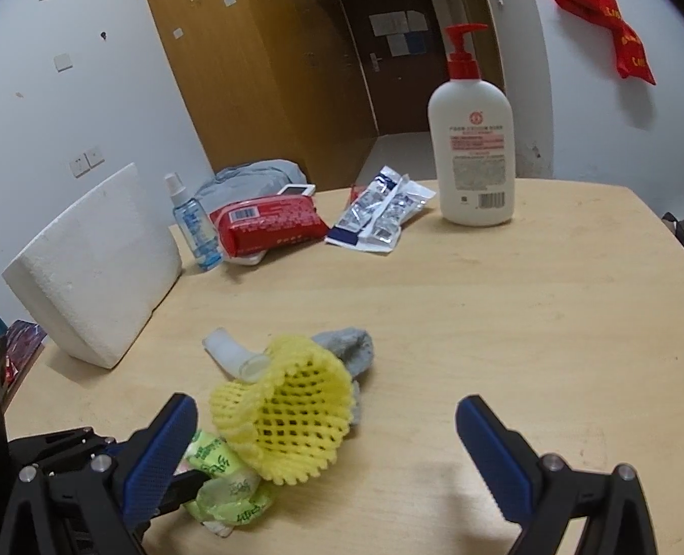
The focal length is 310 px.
[request] The spot at column 510, row 77 and the spot at column 101, row 315: distance? (in inches) Roughly is fine. Number only.
[reply] 86
[request] I need the actual distance from the spot at column 234, row 149 to the spot at column 135, row 378, not the on-screen one. (in inches) Roughly is fine. Number only.
[reply] 65
[request] How far away does the spot at column 428, row 381 sit from the point where this was shot? (in inches) Roughly is fine. Number only.
[reply] 7
[request] Find the distance between the spot at column 510, row 77 and the camera. (in inches) Roughly is fine. Number only.
[reply] 56
[request] What depth would a depth sensor at the camera report for the spot at column 101, row 315? (in inches) Roughly is fine. Number only.
[reply] 10
